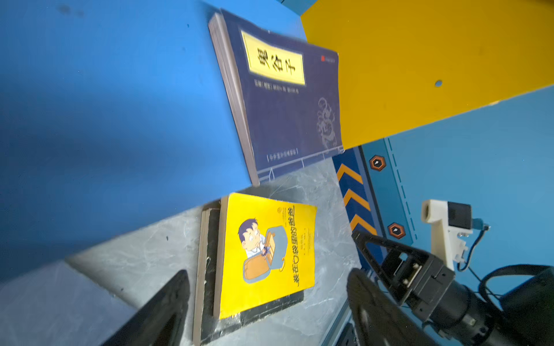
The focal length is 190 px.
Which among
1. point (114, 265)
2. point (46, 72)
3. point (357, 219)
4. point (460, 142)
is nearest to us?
point (46, 72)

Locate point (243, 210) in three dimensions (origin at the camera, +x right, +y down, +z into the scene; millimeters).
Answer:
(-40, 56, 284)

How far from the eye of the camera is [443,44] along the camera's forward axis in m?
0.202

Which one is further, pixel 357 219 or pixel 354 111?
pixel 357 219

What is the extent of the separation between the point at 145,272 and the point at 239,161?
0.564ft

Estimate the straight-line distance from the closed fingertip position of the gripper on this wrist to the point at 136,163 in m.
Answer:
0.089

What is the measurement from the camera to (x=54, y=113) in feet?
0.277

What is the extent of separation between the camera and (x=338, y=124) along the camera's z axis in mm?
275

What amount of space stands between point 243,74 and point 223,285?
230mm

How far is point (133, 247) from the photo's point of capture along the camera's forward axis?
0.211 m

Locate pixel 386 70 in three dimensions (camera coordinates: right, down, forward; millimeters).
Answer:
(143, -114, 237)

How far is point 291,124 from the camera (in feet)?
0.621

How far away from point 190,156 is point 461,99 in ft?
0.878

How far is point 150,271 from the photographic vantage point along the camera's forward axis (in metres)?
0.218

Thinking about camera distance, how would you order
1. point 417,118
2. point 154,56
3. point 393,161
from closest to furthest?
point 154,56 → point 417,118 → point 393,161

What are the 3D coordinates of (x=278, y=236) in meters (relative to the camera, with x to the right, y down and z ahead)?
(0.013, 0.105, 0.328)

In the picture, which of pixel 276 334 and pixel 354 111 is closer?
pixel 354 111

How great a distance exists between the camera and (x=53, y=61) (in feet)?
0.287

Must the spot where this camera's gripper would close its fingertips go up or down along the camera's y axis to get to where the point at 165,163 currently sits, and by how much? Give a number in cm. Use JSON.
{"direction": "up", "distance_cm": 5.4}

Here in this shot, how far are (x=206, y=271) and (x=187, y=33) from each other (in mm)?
238

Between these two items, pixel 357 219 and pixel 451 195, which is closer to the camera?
pixel 451 195

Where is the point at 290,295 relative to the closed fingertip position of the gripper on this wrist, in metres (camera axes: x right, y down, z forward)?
(0.038, 0.158, 0.250)

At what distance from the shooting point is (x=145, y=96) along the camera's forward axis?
114 millimetres

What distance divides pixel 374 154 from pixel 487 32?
1.420ft

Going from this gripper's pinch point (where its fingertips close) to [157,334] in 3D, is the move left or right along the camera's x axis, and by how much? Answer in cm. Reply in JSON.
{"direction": "left", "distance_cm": 3.7}

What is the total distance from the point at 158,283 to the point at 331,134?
10.59 inches

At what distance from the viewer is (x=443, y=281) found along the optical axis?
0.218m
